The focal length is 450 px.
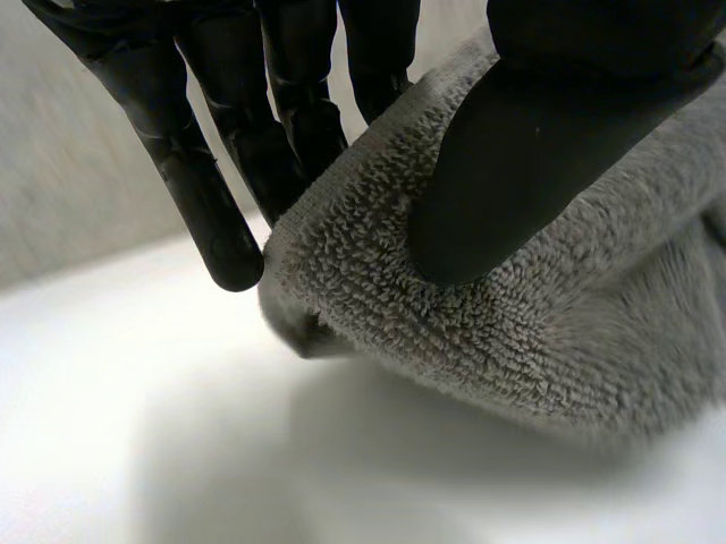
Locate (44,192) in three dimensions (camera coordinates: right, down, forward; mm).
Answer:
(-375, -99, 518)

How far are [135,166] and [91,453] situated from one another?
15.82 inches

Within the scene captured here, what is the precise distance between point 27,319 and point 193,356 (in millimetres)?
210

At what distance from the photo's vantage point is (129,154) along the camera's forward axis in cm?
55.4

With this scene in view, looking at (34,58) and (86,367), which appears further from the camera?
(34,58)

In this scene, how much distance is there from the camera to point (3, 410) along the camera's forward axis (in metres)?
0.304

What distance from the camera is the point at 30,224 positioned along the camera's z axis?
518 millimetres

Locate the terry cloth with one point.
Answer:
[545,319]

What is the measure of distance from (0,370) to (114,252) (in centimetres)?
24.4

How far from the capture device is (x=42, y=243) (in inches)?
20.83

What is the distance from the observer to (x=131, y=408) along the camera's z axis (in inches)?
11.74

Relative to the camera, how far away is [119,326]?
0.390 metres

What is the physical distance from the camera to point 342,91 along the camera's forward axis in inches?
26.74

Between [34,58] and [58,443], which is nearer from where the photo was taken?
[58,443]

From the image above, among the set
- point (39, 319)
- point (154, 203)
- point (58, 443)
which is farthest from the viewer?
point (154, 203)

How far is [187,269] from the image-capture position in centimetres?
48.6

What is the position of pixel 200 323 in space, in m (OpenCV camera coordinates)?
(-0.141, 0.041, 0.382)

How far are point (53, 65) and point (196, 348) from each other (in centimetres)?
39.0
